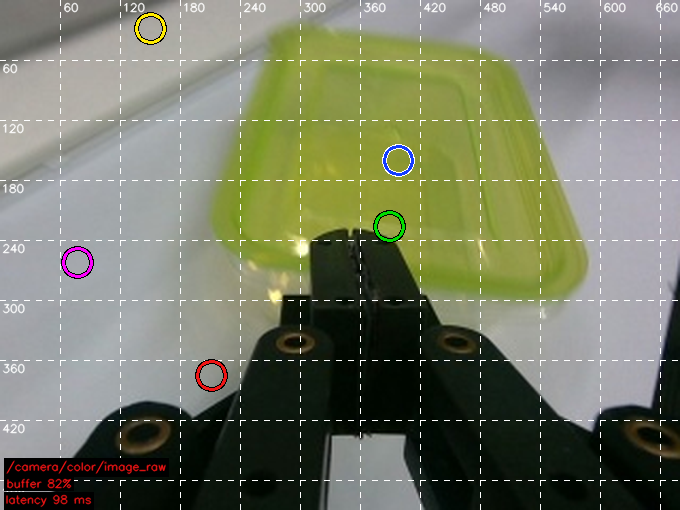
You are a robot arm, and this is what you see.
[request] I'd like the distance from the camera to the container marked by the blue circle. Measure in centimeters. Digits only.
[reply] 22.4
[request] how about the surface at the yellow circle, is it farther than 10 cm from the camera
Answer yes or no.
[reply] yes
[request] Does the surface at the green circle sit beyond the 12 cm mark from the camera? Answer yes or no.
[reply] yes
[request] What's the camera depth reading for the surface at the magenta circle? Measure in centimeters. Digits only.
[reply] 17.6
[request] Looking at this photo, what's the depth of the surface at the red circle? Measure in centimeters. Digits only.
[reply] 15.3
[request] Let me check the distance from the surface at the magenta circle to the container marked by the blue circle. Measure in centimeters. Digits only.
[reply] 14.9
